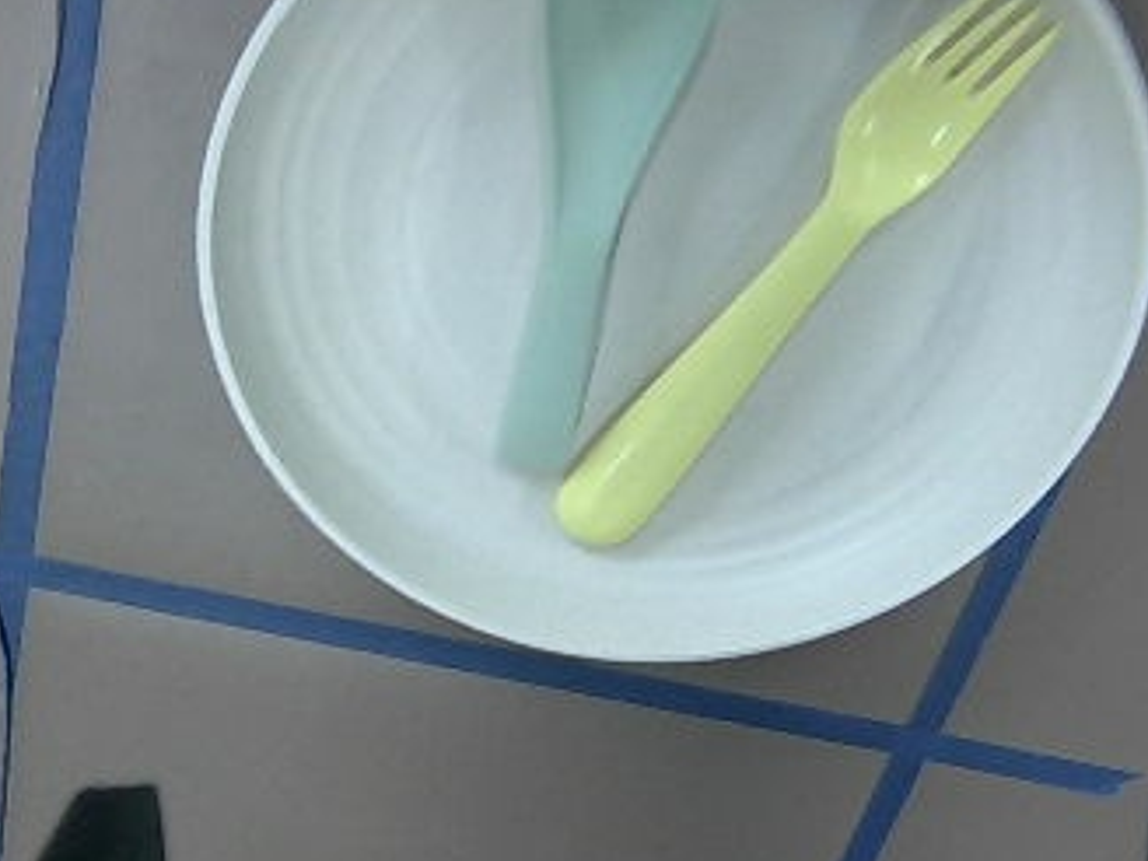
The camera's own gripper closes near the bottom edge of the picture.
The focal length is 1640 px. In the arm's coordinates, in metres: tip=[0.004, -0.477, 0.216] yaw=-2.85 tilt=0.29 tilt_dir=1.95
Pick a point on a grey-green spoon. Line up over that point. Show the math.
Grey-green spoon: pixel (593, 117)
Going straight down, the gripper lands at: (579, 128)
Offset right in the image ≈ 0.003 m
Offset up in the image ≈ 0.002 m
Image right, in the arm's axes = (cos(yaw), sin(yaw)) = (cos(-2.85), sin(-2.85)) = (-0.958, -0.287)
Image up, in the arm's axes = (-sin(yaw), cos(yaw)) = (0.287, -0.958)
Move = offset right × image right + offset up × image up = 0.003 × (-0.958, -0.287) + 0.002 × (0.287, -0.958) = (-0.002, -0.003) m
Goal = tip + move = (0.004, -0.477) + (-0.002, -0.003) = (0.002, -0.480) m
Distance to move = √((-0.002)² + (-0.003)²) = 0.004 m
Lined up to begin with (within 0.02 m)? 0.004 < 0.02, so yes
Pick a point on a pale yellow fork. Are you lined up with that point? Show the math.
Pale yellow fork: pixel (806, 257)
Going straight down, the gripper lands at: (579, 128)
Offset right in the image ≈ 0.049 m
Offset up in the image ≈ -0.028 m
Image right, in the arm's axes = (cos(yaw), sin(yaw)) = (cos(-2.85), sin(-2.85)) = (-0.958, -0.287)
Image up, in the arm's axes = (-sin(yaw), cos(yaw)) = (0.287, -0.958)
Move = offset right × image right + offset up × image up = 0.049 × (-0.958, -0.287) + (-0.028) × (0.287, -0.958) = (-0.055, 0.013) m
Goal = tip + move = (0.004, -0.477) + (-0.055, 0.013) = (-0.051, -0.464) m
Distance to move = √((-0.055)² + 0.013²) = 0.057 m
Lined up (within 0.02 m)? 0.057 ≥ 0.02, so no
